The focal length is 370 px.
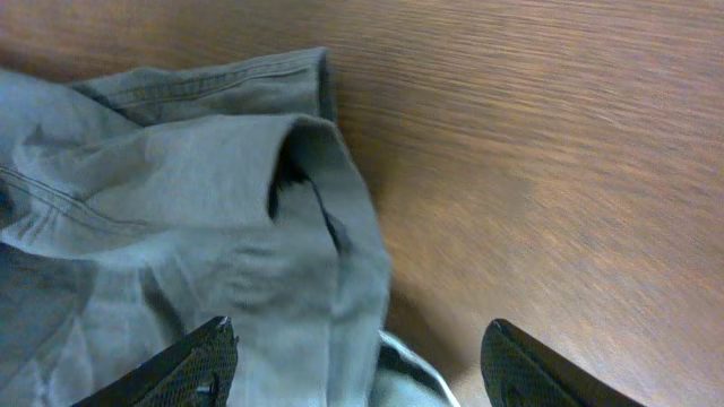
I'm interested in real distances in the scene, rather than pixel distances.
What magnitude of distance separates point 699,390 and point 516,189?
0.370ft

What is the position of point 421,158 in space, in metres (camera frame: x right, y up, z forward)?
(0.034, 0.024, 0.199)

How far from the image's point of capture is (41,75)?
0.913ft

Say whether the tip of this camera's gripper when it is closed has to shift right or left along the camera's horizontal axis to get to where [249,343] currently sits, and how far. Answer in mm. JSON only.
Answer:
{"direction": "left", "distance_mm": 60}

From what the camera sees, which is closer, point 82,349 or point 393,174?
point 393,174

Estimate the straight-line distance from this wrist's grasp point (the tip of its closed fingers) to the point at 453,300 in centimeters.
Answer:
10.3

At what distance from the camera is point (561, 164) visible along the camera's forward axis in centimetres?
18.1

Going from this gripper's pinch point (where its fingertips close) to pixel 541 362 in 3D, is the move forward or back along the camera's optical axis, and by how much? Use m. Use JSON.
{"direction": "back", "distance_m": 0.026}

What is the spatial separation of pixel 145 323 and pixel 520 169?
0.231m

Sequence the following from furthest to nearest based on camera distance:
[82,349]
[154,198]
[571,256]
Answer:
1. [82,349]
2. [154,198]
3. [571,256]

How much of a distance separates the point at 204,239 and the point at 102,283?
82 millimetres

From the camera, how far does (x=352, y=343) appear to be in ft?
0.618

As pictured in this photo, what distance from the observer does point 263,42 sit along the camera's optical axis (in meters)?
0.233

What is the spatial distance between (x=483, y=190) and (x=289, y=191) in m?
0.103

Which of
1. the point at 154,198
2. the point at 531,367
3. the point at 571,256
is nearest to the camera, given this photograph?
the point at 531,367

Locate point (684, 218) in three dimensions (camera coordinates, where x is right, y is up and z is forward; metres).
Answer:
(0.149, -0.008, 0.166)

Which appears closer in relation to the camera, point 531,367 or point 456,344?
point 531,367

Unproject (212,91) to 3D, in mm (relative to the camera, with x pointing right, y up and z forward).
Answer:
(-89, 68, 223)

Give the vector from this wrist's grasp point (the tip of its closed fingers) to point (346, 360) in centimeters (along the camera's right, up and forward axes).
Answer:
(-0.6, -4.6, 9.3)

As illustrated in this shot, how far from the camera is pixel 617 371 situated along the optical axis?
0.537ft

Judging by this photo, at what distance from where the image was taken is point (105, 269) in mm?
230

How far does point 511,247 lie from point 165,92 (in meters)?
0.223

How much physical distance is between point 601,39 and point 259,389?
25.4 centimetres

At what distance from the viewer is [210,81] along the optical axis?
0.222 meters

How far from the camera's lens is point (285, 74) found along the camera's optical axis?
207 millimetres

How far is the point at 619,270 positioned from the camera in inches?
6.65

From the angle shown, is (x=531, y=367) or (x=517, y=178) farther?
(x=517, y=178)
